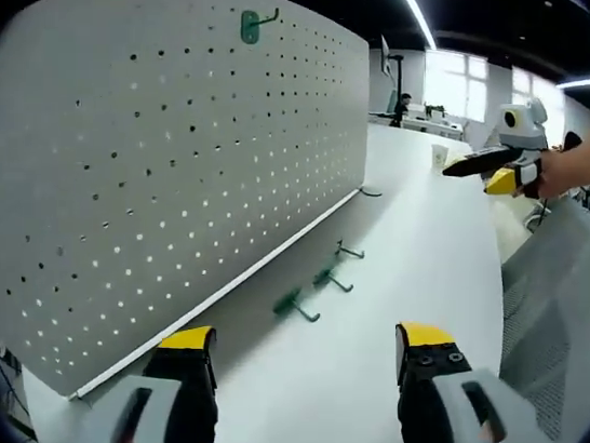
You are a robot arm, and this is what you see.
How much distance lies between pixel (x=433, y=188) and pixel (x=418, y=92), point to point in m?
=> 5.350
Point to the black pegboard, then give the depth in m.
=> not found
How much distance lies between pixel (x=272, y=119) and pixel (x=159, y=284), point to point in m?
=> 0.229
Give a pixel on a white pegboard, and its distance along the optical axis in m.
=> (x=171, y=163), 0.180 metres
